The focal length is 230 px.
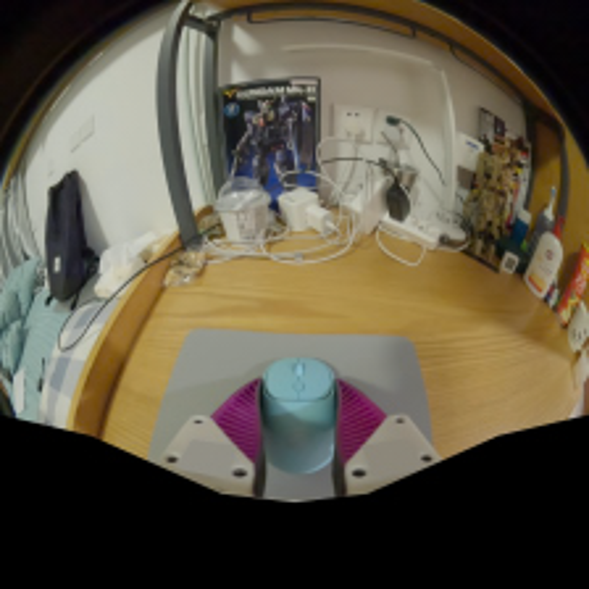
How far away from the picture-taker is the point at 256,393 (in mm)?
129

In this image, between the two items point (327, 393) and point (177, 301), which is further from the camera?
point (177, 301)

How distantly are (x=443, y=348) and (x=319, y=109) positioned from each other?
1.429ft

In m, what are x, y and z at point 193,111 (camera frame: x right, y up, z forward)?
(-0.231, 0.413, 0.352)

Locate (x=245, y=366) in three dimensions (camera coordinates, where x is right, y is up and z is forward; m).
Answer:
(-0.050, -0.075, 0.224)

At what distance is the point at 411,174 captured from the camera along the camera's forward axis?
0.362 meters

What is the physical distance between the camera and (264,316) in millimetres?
276

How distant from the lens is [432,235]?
35.6 cm

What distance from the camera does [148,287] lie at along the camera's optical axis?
0.287m

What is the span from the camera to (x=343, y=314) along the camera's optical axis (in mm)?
275

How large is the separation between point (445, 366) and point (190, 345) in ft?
0.967

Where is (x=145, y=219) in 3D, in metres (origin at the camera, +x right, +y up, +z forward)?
(-0.471, 0.234, 0.587)

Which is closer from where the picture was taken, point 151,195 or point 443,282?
point 443,282

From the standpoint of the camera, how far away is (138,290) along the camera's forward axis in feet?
0.869

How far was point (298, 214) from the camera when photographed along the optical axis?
402 mm

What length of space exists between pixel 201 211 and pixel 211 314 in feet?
0.903

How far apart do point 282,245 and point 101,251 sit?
0.821m

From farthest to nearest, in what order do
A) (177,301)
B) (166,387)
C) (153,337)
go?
(177,301), (153,337), (166,387)

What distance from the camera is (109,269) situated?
430 mm

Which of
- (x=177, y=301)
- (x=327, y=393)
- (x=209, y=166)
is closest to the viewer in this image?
(x=327, y=393)

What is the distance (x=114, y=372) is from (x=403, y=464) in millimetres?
301

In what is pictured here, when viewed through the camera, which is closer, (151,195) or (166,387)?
(166,387)

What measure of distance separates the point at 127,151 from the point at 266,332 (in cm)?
66.2
